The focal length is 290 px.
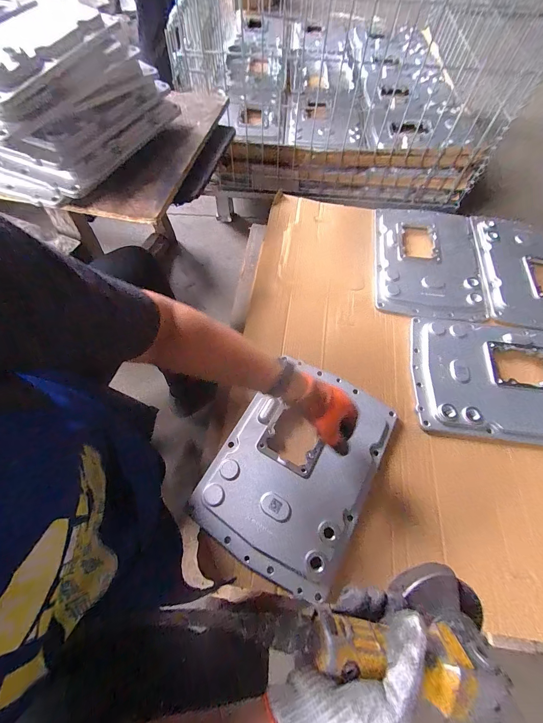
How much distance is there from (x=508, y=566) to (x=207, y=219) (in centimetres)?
141.9

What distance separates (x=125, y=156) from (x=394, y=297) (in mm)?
684

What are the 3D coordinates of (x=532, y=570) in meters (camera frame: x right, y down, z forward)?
(0.460, 0.369, 0.513)

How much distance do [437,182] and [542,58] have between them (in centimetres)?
35.9

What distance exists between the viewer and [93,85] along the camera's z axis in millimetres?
530

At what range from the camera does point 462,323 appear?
0.727 meters

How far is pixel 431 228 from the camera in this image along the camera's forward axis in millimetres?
856

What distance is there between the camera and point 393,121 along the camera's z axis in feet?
3.541

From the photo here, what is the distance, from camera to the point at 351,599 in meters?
0.283

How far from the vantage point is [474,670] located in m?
0.244

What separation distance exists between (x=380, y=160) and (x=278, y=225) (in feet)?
1.691

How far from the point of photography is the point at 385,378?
68.1 cm

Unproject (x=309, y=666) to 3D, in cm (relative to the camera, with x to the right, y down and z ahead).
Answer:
(3.1, 25.1, 24.0)

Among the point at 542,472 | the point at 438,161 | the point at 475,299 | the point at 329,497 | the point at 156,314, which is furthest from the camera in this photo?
the point at 438,161

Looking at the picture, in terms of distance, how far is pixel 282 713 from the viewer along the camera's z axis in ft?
0.716

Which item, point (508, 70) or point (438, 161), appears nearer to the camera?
point (508, 70)

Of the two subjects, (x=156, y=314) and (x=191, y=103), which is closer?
(x=156, y=314)

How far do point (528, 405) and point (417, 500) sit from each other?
1.071 feet

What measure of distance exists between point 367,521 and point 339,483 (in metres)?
0.099

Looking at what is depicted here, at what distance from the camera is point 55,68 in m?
0.471

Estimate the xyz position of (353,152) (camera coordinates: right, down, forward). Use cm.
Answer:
(29.0, -73.2, 102.1)

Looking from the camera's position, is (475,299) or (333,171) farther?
(333,171)

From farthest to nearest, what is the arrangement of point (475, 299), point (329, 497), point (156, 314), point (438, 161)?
point (438, 161), point (475, 299), point (329, 497), point (156, 314)
